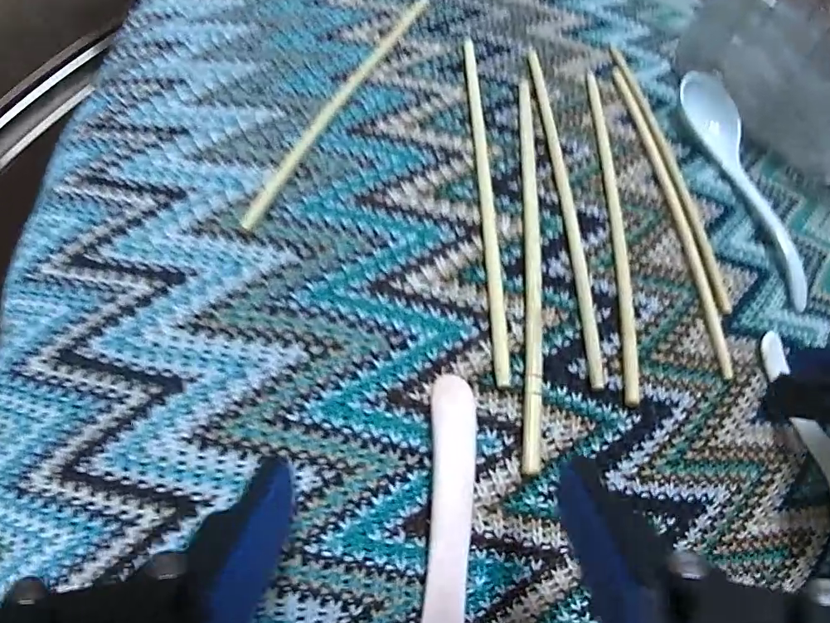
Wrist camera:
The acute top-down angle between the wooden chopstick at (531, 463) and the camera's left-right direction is 85°.
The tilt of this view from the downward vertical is 27°.
